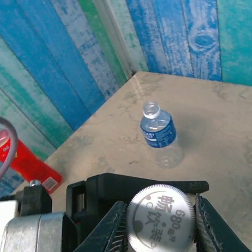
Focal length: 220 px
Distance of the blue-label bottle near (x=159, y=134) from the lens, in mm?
Approx. 413 millimeters.

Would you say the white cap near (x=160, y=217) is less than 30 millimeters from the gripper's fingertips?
Yes.

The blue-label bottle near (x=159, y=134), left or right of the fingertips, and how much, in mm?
Left by 3 millimeters.

